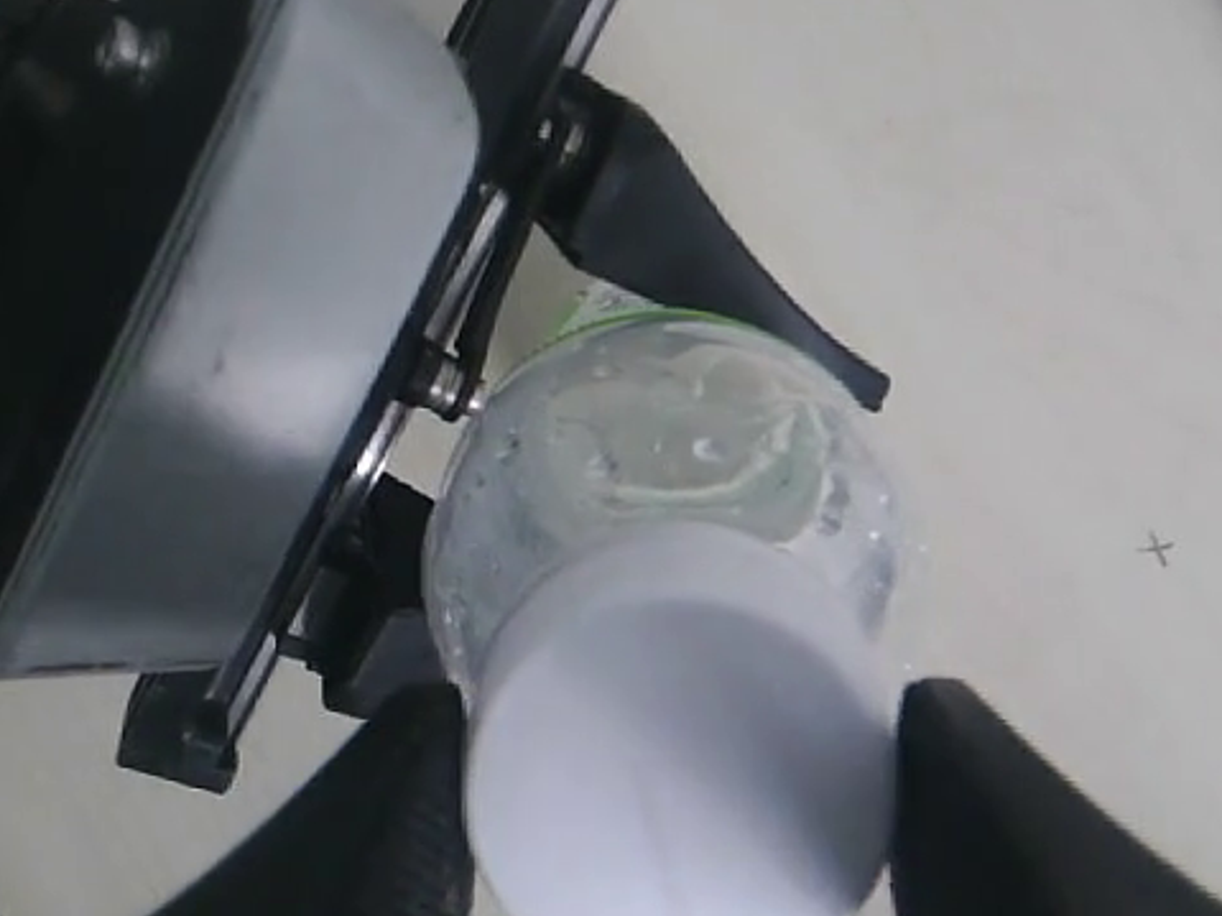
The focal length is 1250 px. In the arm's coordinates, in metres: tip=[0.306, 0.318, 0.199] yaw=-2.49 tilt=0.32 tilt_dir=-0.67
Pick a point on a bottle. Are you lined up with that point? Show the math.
Bottle: at (667, 549)
Going straight down, the gripper lands at: (689, 777)
Offset right in the picture ≈ -0.002 m
Offset up in the picture ≈ 0.023 m
Picture right, in the arm's axes = (cos(yaw), sin(yaw)) = (cos(-2.49), sin(-2.49)) = (-0.795, -0.606)
Picture up, in the arm's axes = (-sin(yaw), cos(yaw)) = (0.606, -0.795)
Move = offset right · picture right + offset up · picture up = -0.002 · (-0.795, -0.606) + 0.023 · (0.606, -0.795) = (0.016, -0.017) m
Target = tip + move = (0.306, 0.318) + (0.016, -0.017) = (0.322, 0.301) m
Length of the move = √(0.016² + (-0.017)²) = 0.023 m
Lined up (within 0.02 m)? 0.023 ≥ 0.02, so no
